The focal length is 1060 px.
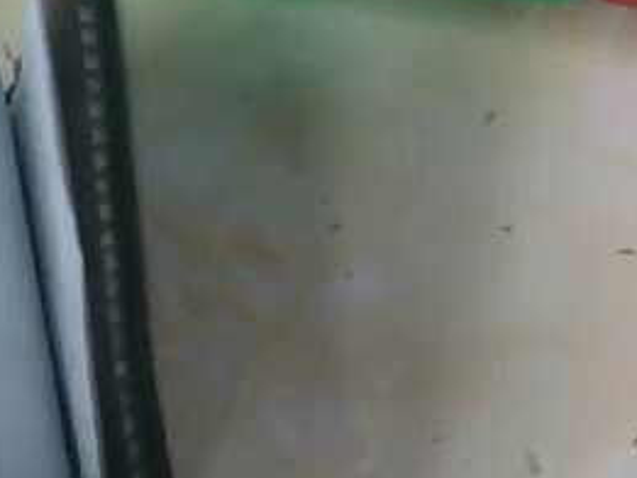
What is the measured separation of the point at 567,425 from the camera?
16.8 centimetres

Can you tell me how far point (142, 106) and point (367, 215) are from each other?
4.4 centimetres

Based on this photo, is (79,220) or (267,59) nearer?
(79,220)

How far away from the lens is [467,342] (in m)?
0.172

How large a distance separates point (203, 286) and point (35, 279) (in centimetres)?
5.0

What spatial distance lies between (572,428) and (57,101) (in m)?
0.094

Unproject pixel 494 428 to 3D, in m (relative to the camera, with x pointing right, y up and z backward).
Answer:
(0.026, -0.029, -0.170)

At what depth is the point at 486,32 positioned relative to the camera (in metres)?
0.180

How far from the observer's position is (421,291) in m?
0.175

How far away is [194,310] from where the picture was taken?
7.05 inches

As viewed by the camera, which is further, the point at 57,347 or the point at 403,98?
the point at 403,98

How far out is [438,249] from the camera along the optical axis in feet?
0.576

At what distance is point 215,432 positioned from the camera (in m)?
0.175

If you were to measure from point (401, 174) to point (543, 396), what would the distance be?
41 millimetres

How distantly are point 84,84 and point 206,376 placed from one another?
7.5 centimetres

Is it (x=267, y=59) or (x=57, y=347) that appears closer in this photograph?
(x=57, y=347)

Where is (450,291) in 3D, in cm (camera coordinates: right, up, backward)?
(2.0, -0.9, -17.4)

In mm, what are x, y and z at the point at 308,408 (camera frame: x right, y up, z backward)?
(-2, -28, -174)

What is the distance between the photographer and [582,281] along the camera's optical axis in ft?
0.564

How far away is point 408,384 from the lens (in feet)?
0.566

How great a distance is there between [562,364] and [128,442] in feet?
0.258
